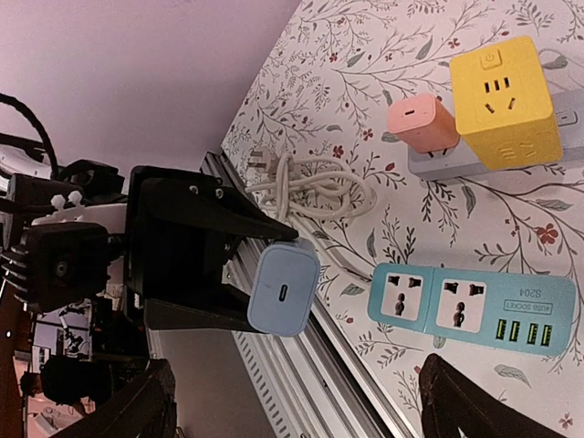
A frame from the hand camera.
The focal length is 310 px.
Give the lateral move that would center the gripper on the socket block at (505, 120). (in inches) Right 4.4 inches
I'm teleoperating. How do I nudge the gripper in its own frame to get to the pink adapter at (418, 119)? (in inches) Right 3.4 inches; up 2.6 inches; forward 5.7 inches
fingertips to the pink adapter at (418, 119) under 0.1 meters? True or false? False
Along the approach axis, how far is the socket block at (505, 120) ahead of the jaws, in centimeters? 7.9 centimeters
